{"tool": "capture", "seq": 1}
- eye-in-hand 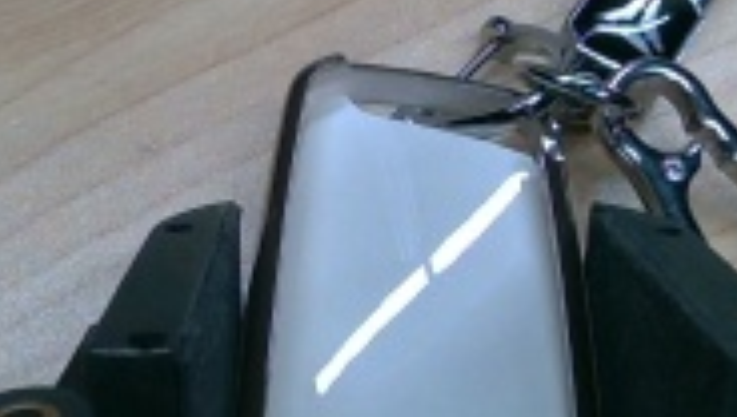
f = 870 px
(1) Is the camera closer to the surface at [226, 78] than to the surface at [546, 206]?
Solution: no
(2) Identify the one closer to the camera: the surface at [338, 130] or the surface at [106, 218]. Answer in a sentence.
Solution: Measured from the camera, the closer of the surface at [338, 130] and the surface at [106, 218] is the surface at [338, 130].
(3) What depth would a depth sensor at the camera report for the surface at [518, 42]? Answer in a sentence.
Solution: In this image, the depth of the surface at [518, 42] is roughly 13.2 centimetres.
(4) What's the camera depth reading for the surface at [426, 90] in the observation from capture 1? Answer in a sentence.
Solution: The camera sees the surface at [426, 90] in the observation from capture 1 at a depth of 10.1 centimetres.
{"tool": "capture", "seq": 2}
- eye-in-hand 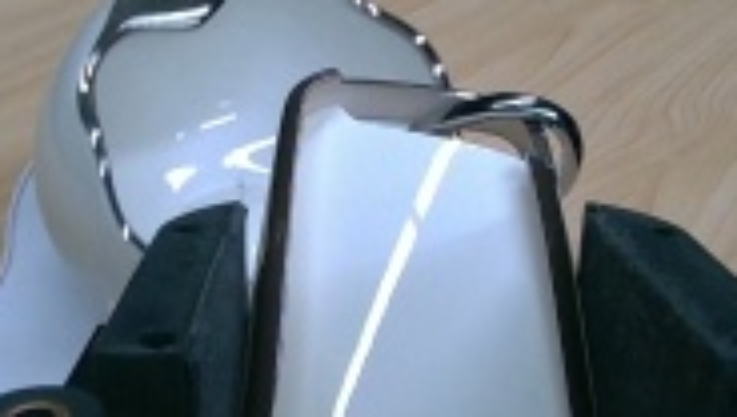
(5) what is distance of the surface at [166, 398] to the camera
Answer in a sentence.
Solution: From the lens, the surface at [166, 398] is about 6.9 centimetres away.
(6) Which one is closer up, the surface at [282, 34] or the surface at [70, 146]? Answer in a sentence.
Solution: Comparing the surface at [282, 34] and the surface at [70, 146], the smaller distance from the camera belongs to the surface at [70, 146].
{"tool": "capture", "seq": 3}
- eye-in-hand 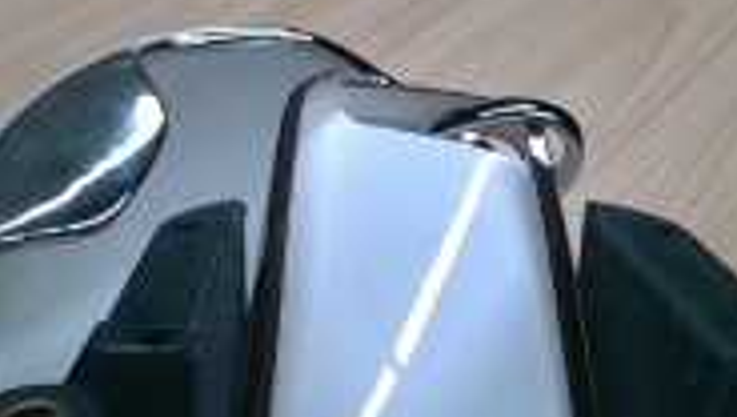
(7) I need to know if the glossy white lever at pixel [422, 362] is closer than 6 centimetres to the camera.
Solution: no
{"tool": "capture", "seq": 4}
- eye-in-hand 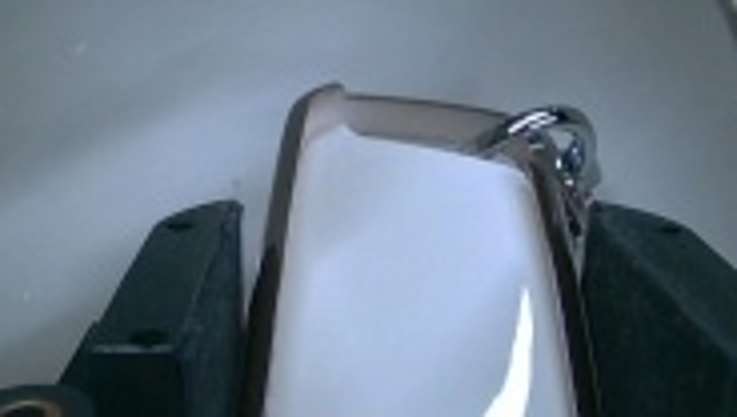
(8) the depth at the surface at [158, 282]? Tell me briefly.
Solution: The surface at [158, 282] is at a depth of 8.3 centimetres.
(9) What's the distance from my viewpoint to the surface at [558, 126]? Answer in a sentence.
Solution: The surface at [558, 126] appears at a camera distance of 12.3 centimetres.
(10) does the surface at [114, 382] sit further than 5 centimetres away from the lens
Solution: yes
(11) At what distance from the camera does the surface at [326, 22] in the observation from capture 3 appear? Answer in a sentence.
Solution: The surface at [326, 22] in the observation from capture 3 sits 32.9 centimetres from the camera.
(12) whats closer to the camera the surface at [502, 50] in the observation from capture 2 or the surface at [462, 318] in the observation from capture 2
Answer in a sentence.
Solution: Of the surface at [502, 50] in the observation from capture 2 and the surface at [462, 318] in the observation from capture 2, the lower depth value goes to the surface at [462, 318] in the observation from capture 2.
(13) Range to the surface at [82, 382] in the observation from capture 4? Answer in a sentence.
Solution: Looking through the camera, the surface at [82, 382] in the observation from capture 4 is about 7.2 centimetres away.
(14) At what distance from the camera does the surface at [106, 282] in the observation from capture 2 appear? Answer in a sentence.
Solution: The surface at [106, 282] in the observation from capture 2 sits 23.6 centimetres from the camera.
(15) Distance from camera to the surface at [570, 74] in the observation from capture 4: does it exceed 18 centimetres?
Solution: no
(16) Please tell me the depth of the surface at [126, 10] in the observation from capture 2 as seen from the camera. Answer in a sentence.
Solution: The surface at [126, 10] in the observation from capture 2 lies at roughly 23.6 centimetres from the camera.
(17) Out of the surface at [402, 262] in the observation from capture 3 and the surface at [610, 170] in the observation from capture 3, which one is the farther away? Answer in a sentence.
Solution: Comparing the surface at [610, 170] in the observation from capture 3 and the surface at [402, 262] in the observation from capture 3, the more distant object is the surface at [610, 170] in the observation from capture 3.
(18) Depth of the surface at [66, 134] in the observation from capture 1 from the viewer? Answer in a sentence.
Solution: The camera depth at the surface at [66, 134] in the observation from capture 1 is 12.2 centimetres.
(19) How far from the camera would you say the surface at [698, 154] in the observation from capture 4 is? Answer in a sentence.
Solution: The distance from the camera to the surface at [698, 154] in the observation from capture 4 comes out to 12.5 centimetres.
